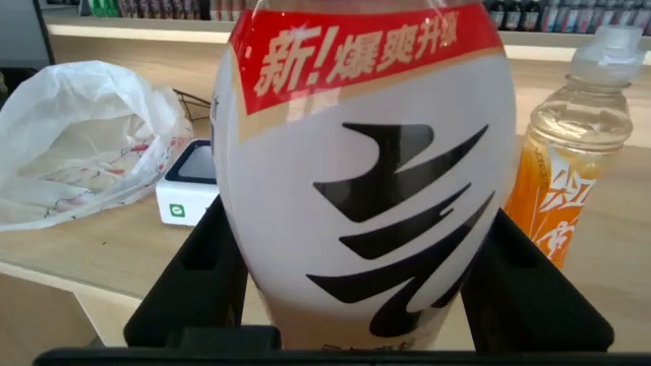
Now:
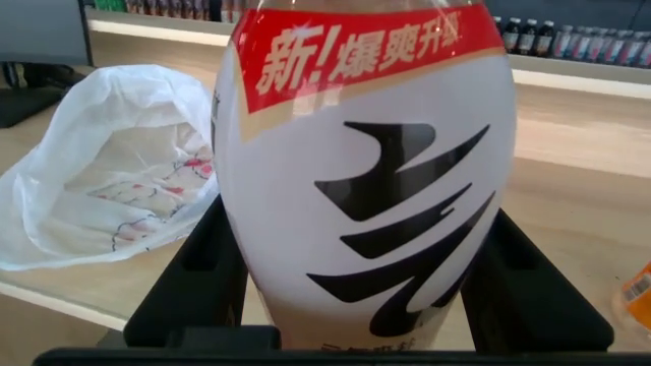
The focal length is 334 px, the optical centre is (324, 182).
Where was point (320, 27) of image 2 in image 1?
moved
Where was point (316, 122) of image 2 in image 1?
moved
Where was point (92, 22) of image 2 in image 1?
[51, 27]
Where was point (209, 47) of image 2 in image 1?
[162, 43]
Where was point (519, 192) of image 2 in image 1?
hidden
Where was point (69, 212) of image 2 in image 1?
[15, 192]
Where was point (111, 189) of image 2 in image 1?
[60, 173]
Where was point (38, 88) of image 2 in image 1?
hidden
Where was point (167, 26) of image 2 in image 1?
[117, 26]
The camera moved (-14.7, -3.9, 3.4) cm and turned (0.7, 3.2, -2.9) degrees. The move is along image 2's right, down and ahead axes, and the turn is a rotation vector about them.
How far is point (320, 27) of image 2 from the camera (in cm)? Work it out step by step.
Same point in image 1: it moved, so can't triangulate
Estimated depth ≈ 5.7 cm
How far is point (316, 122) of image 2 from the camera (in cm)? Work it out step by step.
Same point in image 1: it moved, so can't triangulate
Estimated depth ≈ 5.9 cm
